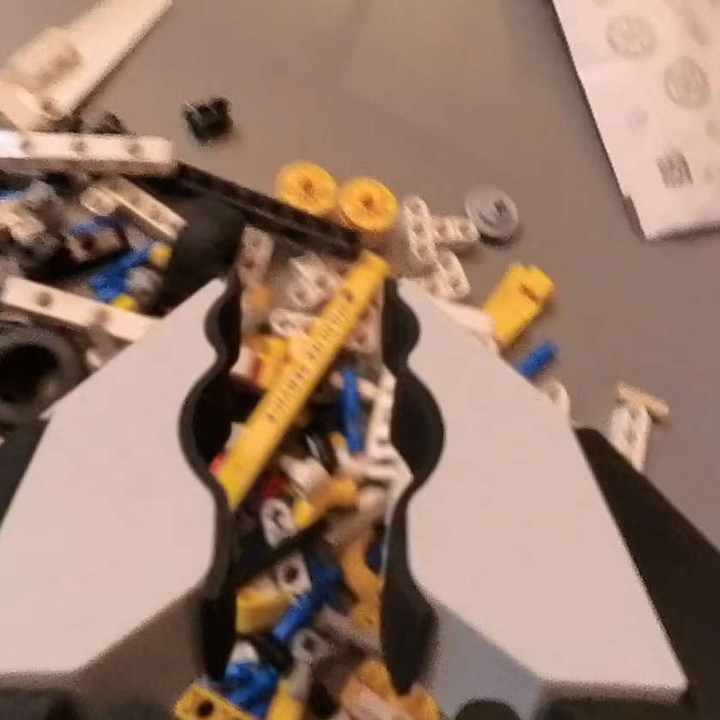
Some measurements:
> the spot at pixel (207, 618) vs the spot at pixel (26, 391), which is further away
The spot at pixel (26, 391)
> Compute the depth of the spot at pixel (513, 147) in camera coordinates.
10.2 inches
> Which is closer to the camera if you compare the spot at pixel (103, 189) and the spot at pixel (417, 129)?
The spot at pixel (103, 189)
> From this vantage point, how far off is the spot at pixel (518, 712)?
2.6 inches
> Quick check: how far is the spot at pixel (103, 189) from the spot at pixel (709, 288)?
8.3 inches
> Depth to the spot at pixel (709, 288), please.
10.0 inches
